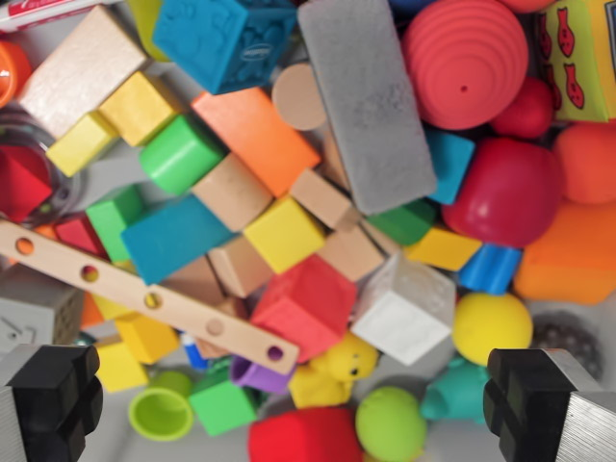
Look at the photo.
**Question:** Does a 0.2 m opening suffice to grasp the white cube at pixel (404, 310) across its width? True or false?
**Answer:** true

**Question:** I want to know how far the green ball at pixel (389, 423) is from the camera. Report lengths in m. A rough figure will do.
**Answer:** approximately 0.41 m

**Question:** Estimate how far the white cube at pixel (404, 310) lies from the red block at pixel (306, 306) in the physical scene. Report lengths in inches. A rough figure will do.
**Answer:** approximately 3 in

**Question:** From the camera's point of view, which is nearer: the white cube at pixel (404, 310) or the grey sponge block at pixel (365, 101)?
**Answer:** the grey sponge block

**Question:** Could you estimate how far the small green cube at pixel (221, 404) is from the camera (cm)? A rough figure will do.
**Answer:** approximately 42 cm

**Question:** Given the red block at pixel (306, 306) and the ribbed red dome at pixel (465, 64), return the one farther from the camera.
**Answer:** the red block

